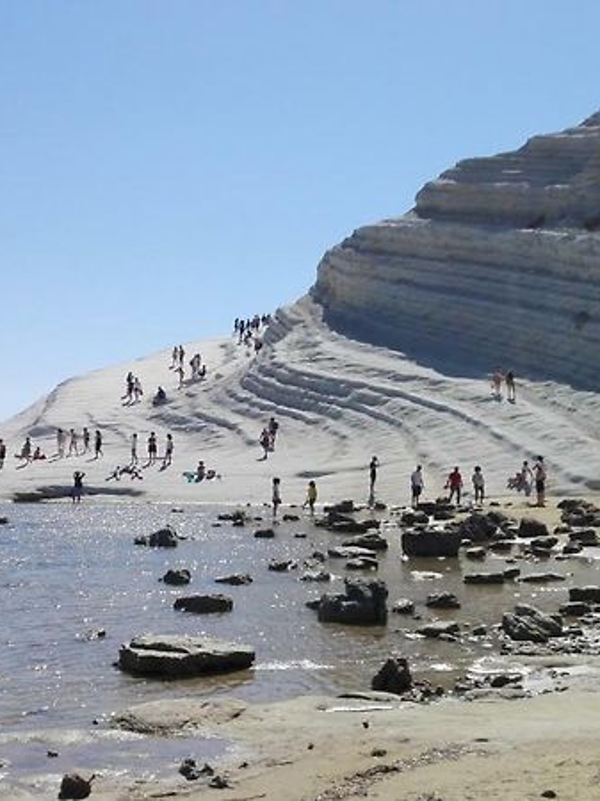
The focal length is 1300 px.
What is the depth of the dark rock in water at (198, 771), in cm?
1115.2
